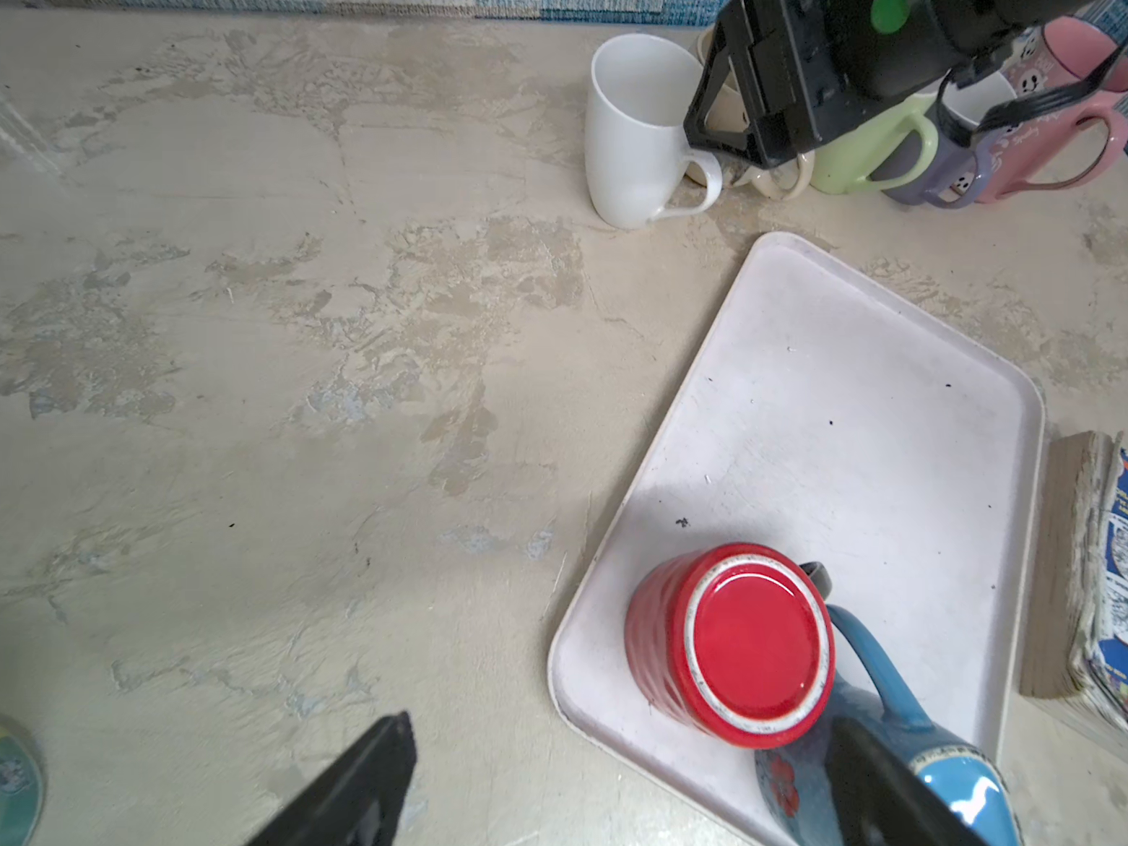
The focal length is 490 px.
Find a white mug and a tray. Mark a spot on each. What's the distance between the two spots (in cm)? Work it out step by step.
White mug: at (645, 74), depth ~ 34.6 cm
Tray: at (847, 443), depth ~ 36.3 cm
Difference in the image plane ~ 29.0 cm
Depth difference = 36.3 - 34.6 = 1.7 cm
Total distance = sqrt(difference in the image plane**2 + depth difference**2) = sqrt(29.0**2 + 1.7**2) = 29.0 cm
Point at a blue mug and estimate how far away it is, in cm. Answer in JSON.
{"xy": [944, 760], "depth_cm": 19.8}
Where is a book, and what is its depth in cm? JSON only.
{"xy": [1126, 663], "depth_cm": 31.0}
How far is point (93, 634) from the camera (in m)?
0.249
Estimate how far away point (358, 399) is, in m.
0.315
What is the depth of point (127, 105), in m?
0.362
